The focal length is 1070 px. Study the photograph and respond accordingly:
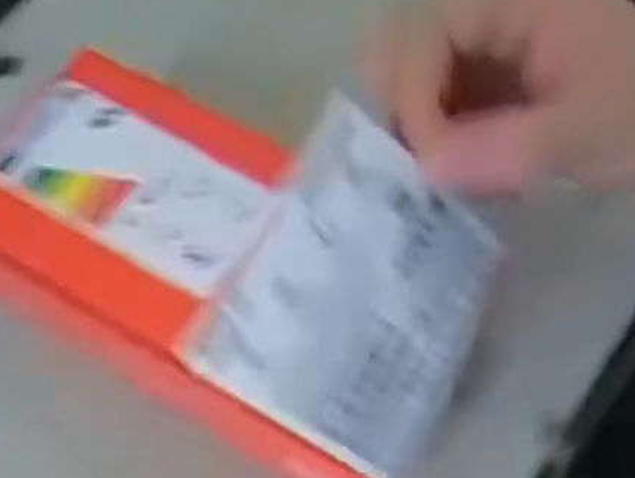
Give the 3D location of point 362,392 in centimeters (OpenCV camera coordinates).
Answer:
(1.2, 4.0, 27.7)

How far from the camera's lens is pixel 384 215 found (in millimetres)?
277

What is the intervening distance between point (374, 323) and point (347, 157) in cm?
4.4

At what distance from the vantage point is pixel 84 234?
374 millimetres

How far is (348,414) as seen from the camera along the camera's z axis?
0.905 ft

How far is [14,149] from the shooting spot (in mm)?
391

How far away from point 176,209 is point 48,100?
0.218 feet

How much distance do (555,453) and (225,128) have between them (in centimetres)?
17.1

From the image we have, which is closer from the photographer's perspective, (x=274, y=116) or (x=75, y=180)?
(x=75, y=180)

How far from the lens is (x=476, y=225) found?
297 millimetres

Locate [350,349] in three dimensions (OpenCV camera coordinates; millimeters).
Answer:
(8, 28, 273)

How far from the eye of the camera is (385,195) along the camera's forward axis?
0.910 ft

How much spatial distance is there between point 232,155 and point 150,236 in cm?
4.1

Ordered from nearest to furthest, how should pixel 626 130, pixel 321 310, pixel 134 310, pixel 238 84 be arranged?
1. pixel 321 310
2. pixel 626 130
3. pixel 134 310
4. pixel 238 84

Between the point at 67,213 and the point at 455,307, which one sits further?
the point at 67,213

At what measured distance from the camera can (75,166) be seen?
38.5 cm

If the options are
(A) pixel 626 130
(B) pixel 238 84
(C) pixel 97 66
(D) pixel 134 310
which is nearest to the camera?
(A) pixel 626 130

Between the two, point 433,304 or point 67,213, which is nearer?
point 433,304

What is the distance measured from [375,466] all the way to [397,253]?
5.7cm

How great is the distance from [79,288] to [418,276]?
0.138m

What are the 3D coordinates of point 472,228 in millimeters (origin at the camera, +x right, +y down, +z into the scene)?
(43, -3, 295)

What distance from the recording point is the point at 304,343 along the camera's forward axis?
10.55 inches

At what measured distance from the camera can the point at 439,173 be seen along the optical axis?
28.6cm
